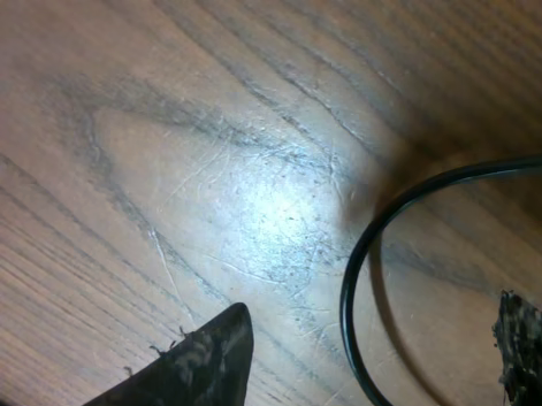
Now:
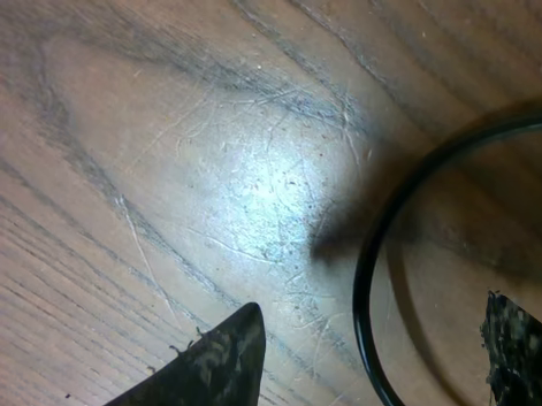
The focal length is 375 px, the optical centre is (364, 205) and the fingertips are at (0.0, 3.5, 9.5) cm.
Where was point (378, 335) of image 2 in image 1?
[365, 341]
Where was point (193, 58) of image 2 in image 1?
[211, 122]
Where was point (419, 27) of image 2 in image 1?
[387, 97]
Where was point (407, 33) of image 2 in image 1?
[379, 103]
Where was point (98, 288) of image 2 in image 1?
[133, 305]
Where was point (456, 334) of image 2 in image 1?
[429, 340]
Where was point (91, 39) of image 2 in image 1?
[131, 109]
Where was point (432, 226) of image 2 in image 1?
[404, 250]
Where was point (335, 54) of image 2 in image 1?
[322, 118]
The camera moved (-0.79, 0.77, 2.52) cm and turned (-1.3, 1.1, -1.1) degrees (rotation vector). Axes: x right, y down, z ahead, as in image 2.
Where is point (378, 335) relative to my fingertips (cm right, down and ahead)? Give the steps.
In image 1: (365, 341)
Lens distortion: small
With the camera's turn undone = (365, 341) rotated by (1.3, -1.1, 1.1) degrees = (355, 331)
Parallax in x = 355 − 378 = -23 px
Pixels from centre = 355 − 364 = -9 px
Depth = (focal length × move right − pixels from centre × move ahead) ÷ parallax = (375 × (-0.79) − (-9) × 2.52) ÷ (-23) = (-296.25 − (-22.68)) ÷ (-23) = -273.57 ÷ (-23) = 11.9 cm
Right of the camera = (x − centre x) × depth ÷ focal length = (378 − 364) × 11.9 ÷ 375 = 0.4 cm
Down from the camera = (y − centre y) × depth ÷ focal length = (335 − 205) × 11.9 ÷ 375 = 4.1 cm
Offset = (right, down, depth) − fingertips = (0.4, 4.1, 11.9) − (0.0, 3.5, 9.5) = (0.4, 0.6, 2.4) cm
Between the fingers? no
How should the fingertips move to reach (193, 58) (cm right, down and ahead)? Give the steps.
In image 1: (211, 122)
Lens distortion: small
With the camera's turn undone = (211, 122) rotated by (1.3, -1.1, 1.1) degrees = (203, 109)
Parallax in y = 109 − 58 = 51 px
Pixels from centre = 109 − 205 = -96 px
Depth = (focal length × move down − pixels from centre × move ahead) ÷ parallax = (375 × 0.77 − (-96) × 2.52) ÷ 51 = (288.75 − (-241.92)) ÷ 51 = 530.67 ÷ 51 = 10.4 cm
Right of the camera = (x − centre x) × depth ÷ focal length = (193 − 364) × 10.4 ÷ 375 = -4.7 cm
Down from the camera = (y − centre y) × depth ÷ focal length = (58 − 205) × 10.4 ÷ 375 = -4.1 cm
Offset = (right, down, depth) − fingertips = (-4.7, -4.1, 10.4) − (0.0, 3.5, 9.5) = (-4.7, -7.6, 0.9) cm
Between the fingers? no
